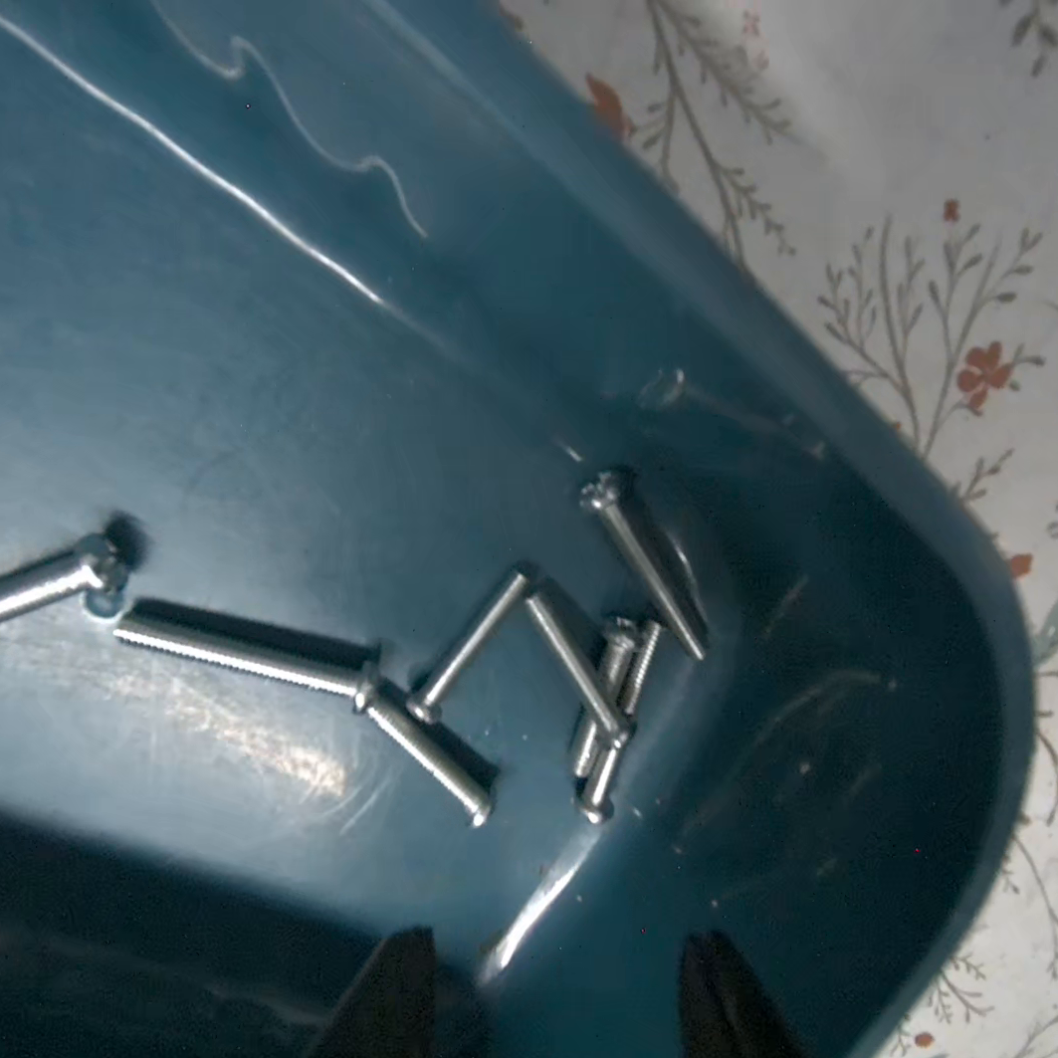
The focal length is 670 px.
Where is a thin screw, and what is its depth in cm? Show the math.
Location: (610, 504)
Edges: (598, 474), (689, 654)
Span in pixels = sqrt((689 - 598)^2 + (654 - 474)^2) = 202 px
Real span ≈ 4.2 cm
Depth = focal length * real span / span in pixels = 670 * 4.2 / 202 = 13.9 cm
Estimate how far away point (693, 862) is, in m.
0.134
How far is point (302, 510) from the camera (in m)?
0.117
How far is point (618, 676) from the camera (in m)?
0.141
